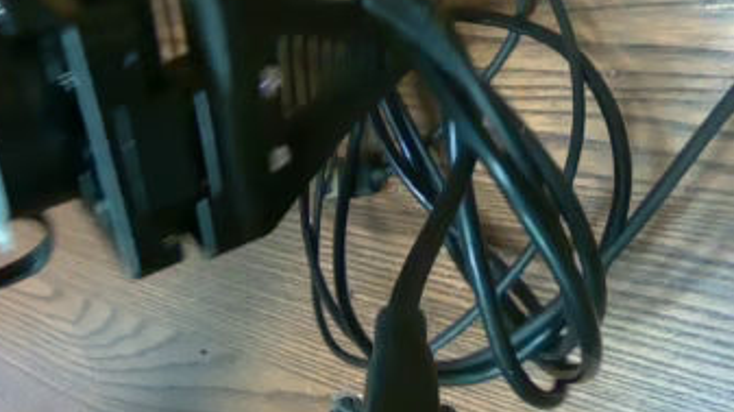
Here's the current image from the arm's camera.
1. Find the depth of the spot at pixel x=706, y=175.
Its depth is about 20 cm.
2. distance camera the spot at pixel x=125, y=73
The spot at pixel x=125, y=73 sits about 15 cm away.
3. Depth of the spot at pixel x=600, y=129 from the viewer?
That's 22 cm.
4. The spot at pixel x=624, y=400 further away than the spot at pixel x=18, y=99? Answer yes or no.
Yes.
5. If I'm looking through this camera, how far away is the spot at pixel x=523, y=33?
It's about 22 cm away.
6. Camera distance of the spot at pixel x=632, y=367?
Roughly 23 cm.
